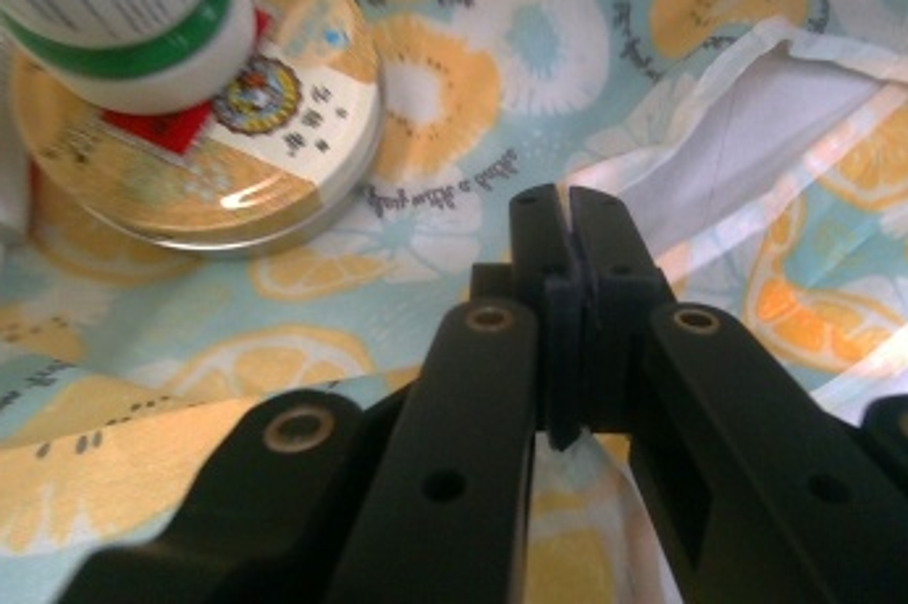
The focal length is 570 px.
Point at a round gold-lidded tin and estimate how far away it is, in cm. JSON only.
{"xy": [221, 177], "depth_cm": 11.3}
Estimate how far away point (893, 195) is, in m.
0.159
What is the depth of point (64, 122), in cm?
11.0
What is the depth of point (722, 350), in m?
0.075
